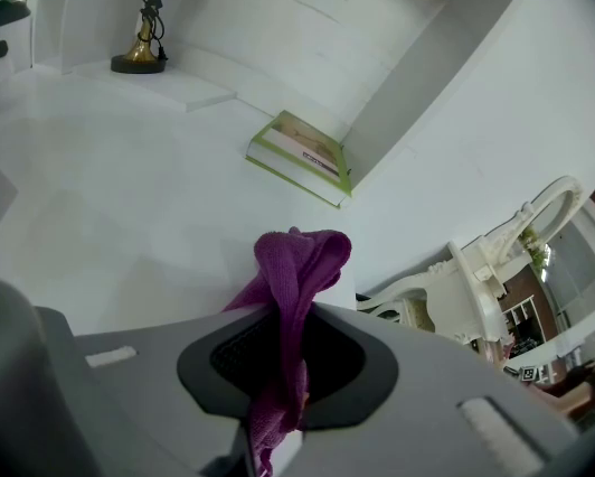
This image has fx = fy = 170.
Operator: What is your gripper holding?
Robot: A purple cloth
Operator: Camera-to-surface at (222, 141) range?
Robot: around 0.198 m
Operator: Which is closer to where the photo was taken from, the purple cloth located at (295, 273) or the surface at (281, 101)?
Robot: the purple cloth located at (295, 273)
Operator: Range to the surface at (210, 73)?
Robot: around 0.269 m
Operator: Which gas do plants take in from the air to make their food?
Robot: Carbon dioxide
Operator: Now determine: the surface at (427, 192) or the surface at (412, 316), which is farther from the camera?
Robot: the surface at (412, 316)
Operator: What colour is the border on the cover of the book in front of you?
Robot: Green
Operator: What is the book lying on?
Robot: A white surface
